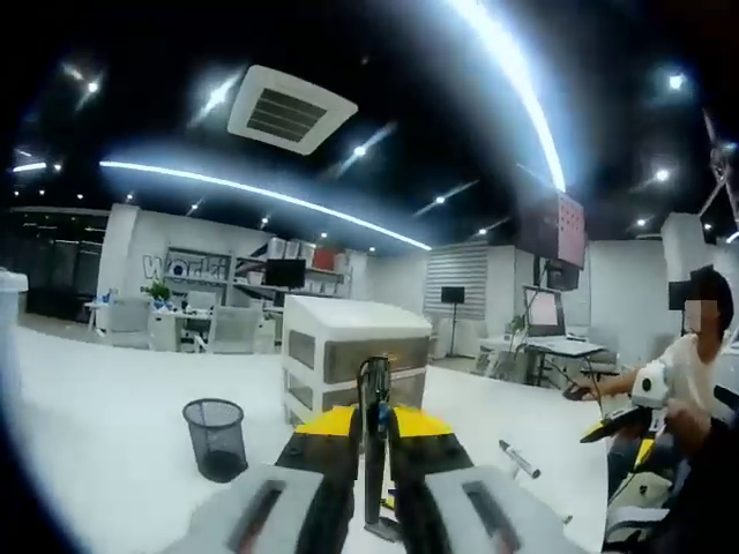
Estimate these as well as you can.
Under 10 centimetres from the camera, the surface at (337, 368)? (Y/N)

N

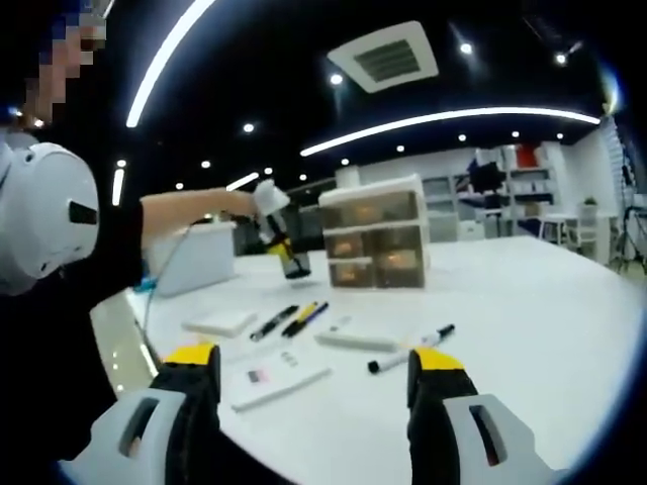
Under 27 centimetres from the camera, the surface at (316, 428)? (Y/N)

Y

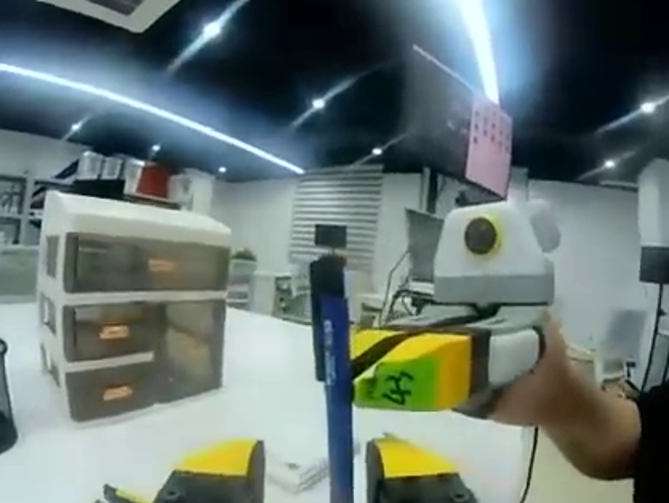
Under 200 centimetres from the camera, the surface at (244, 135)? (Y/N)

N

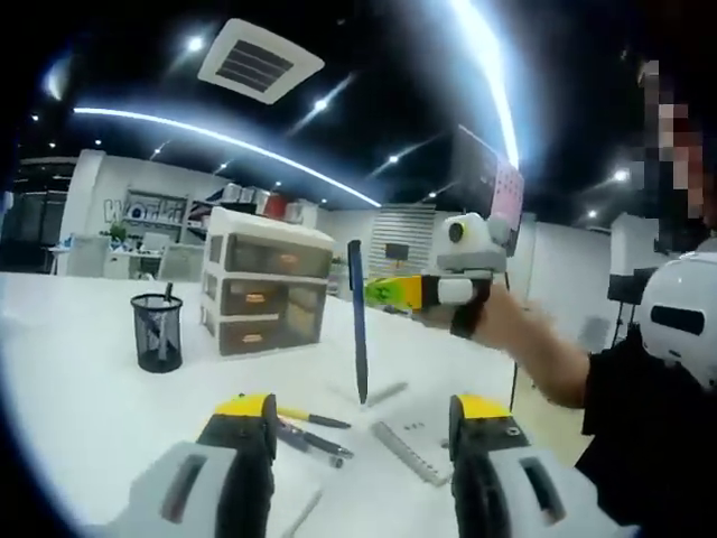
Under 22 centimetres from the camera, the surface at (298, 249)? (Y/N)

N

